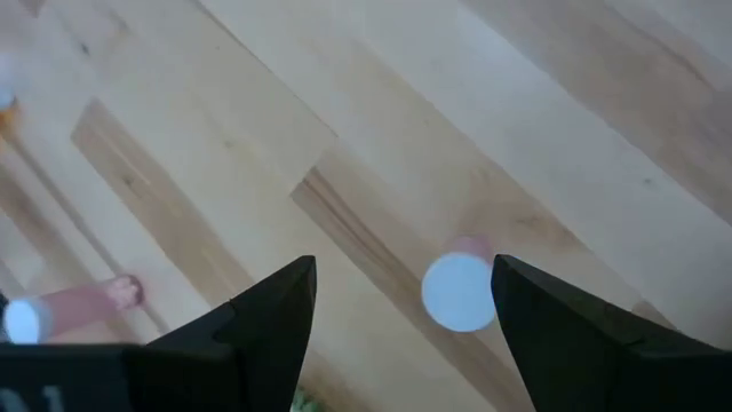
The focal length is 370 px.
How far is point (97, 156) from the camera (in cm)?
26.4
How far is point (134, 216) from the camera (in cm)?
25.9
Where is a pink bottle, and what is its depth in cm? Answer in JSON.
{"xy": [39, 316], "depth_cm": 19.3}
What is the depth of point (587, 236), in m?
0.174
